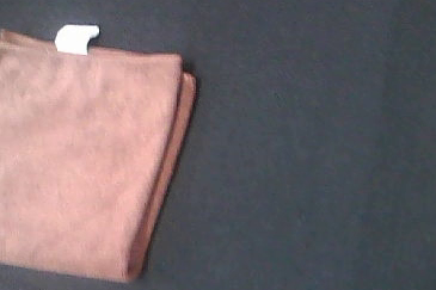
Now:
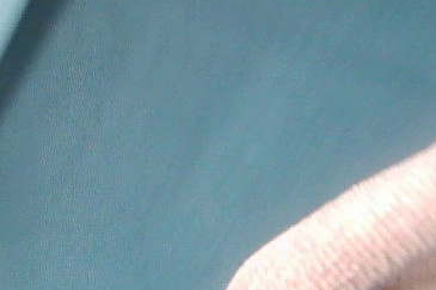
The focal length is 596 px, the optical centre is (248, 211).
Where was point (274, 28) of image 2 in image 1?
out of view
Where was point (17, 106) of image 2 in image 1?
out of view
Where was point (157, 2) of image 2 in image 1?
out of view
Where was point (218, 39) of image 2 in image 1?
out of view
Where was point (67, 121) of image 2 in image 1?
out of view
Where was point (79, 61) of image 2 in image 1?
out of view
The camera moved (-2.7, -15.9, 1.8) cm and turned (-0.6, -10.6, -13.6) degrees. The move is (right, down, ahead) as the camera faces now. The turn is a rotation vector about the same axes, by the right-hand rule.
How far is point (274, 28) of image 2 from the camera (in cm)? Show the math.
In image 1: out of view, so can't triangulate
Depth by eye ≈ 52.3 cm
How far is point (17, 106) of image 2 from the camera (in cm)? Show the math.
In image 1: out of view, so can't triangulate
Depth by eye ≈ 58.3 cm
